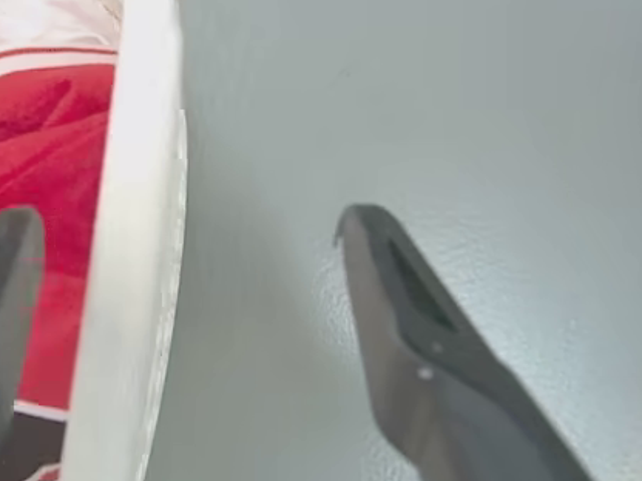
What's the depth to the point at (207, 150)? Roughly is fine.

Depth: 25 cm.

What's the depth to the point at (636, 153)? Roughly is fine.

Depth: 26 cm.

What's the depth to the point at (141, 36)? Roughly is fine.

Depth: 11 cm.

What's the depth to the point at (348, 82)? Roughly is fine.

Depth: 26 cm.

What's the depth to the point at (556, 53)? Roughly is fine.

Depth: 26 cm.

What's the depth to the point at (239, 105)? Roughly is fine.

Depth: 26 cm.

